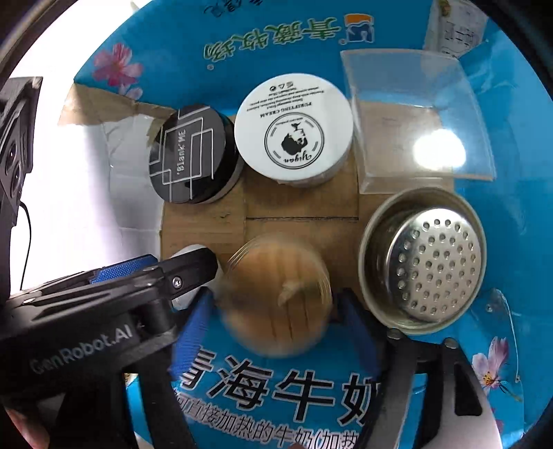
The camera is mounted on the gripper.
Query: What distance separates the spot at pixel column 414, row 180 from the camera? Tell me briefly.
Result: 122 mm, roughly.
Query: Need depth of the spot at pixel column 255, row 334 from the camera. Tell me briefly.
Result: I'd say 109 mm.
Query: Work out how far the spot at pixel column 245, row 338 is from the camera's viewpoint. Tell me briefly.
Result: Looks like 110 mm.
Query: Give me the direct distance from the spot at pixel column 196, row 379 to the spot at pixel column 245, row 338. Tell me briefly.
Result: Around 45 mm, point to point.
